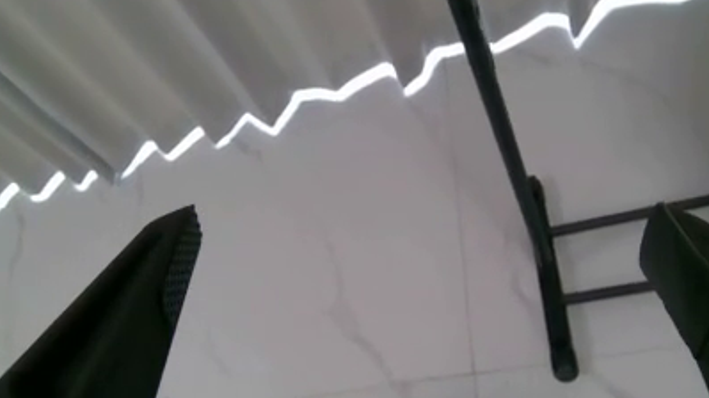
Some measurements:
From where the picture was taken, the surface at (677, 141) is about 1.07 m away.
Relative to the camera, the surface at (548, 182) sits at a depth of 1.13 m.
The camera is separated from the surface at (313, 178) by 1.38 m.
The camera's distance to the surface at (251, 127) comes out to 1.57 m.
